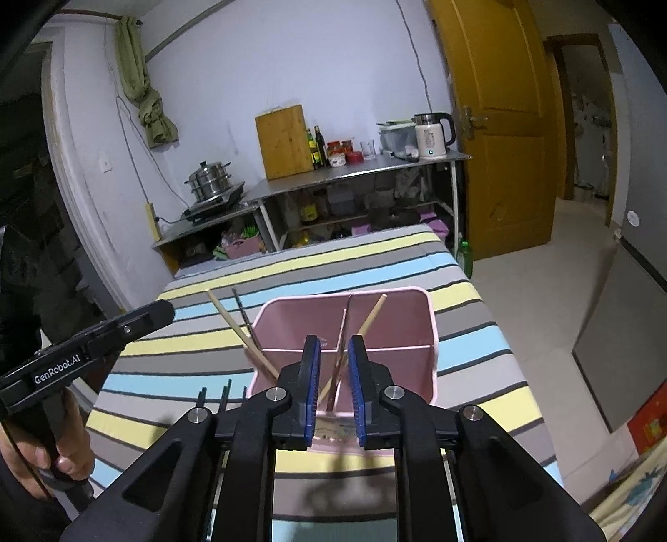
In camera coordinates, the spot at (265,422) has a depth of 65 mm.
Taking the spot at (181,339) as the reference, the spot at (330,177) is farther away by 732 mm.
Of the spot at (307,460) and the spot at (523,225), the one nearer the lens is the spot at (307,460).
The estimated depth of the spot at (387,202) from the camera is 1514 mm.
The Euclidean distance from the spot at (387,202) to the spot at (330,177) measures 484 mm.
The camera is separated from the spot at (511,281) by 1292 mm.
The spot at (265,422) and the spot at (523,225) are 1920 mm apart.
